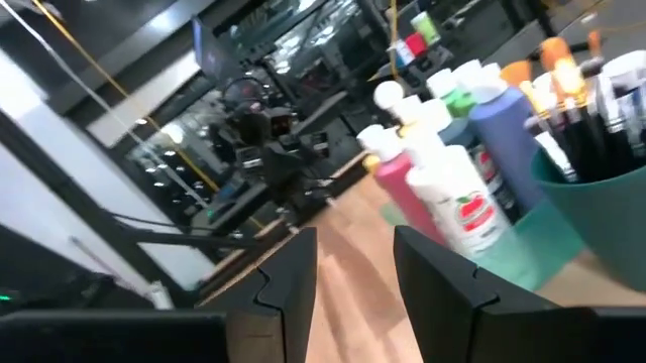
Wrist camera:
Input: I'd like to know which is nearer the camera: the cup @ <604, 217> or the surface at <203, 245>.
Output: The cup @ <604, 217>
